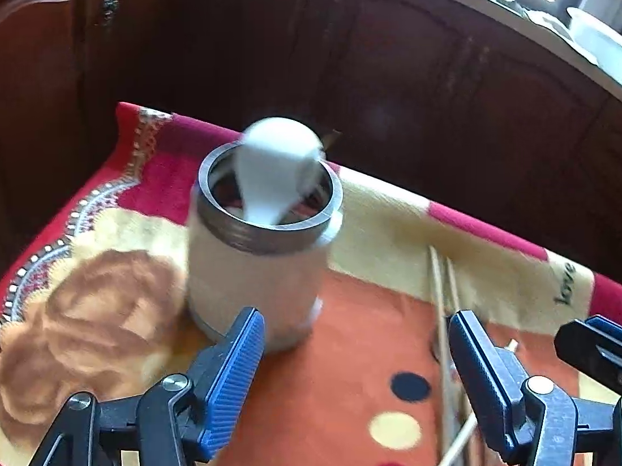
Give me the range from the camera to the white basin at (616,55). 726 mm
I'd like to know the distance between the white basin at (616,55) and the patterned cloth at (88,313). 1268 mm
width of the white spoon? 52 mm
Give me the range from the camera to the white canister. 178 mm
